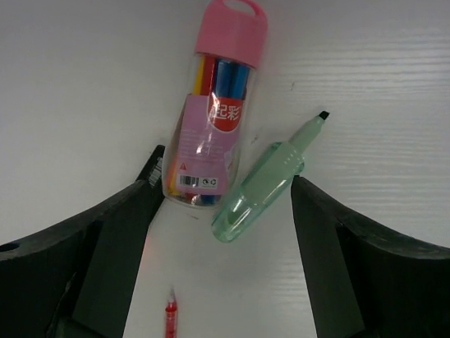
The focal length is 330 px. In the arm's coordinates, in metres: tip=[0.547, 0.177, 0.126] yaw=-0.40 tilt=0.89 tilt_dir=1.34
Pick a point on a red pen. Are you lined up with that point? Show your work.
Red pen: at (171, 311)
Spot straight below the gripper: (250, 169)
Error right in the picture ≈ -0.066 m
Error up in the picture ≈ -0.114 m
Picture right, in the arm's axes = (cos(yaw), sin(yaw)) = (cos(-0.40), sin(-0.40)) = (0.921, -0.389)
Picture up, in the arm's axes = (-sin(yaw), cos(yaw)) = (0.389, 0.921)
Move = error right × picture right + error up × picture up = -0.066 × (0.921, -0.389) + (-0.114) × (0.389, 0.921) = (-0.105, -0.079) m
Target = tip + move = (0.547, 0.177) + (-0.105, -0.079) = (0.442, 0.098) m
Length of the move = √((-0.105)² + (-0.079)²) = 0.131 m
Lined up (within 0.02 m)? 0.131 ≥ 0.02, so no
